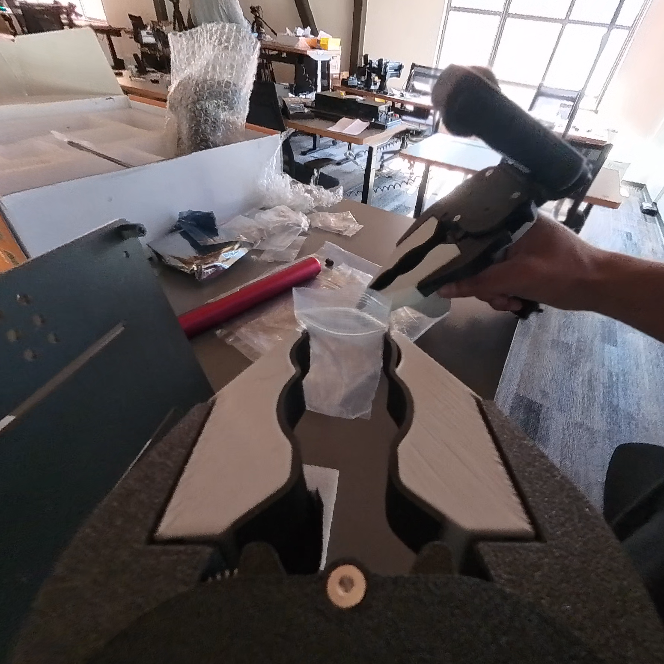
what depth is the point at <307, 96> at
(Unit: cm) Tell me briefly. In camera coordinates, the point at <307, 96> has a depth of 286.1 centimeters.
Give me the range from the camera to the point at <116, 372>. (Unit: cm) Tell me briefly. Relative to the camera, the point at <116, 372> sits at a depth of 15.8 centimeters.
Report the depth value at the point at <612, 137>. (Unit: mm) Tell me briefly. The point at <612, 137> is at a depth of 3987 millimeters.
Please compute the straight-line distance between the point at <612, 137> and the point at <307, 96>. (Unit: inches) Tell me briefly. Between the point at <612, 137> and the point at <307, 96>, the distance is 141.4 inches.
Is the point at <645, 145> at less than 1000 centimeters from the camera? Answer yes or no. yes
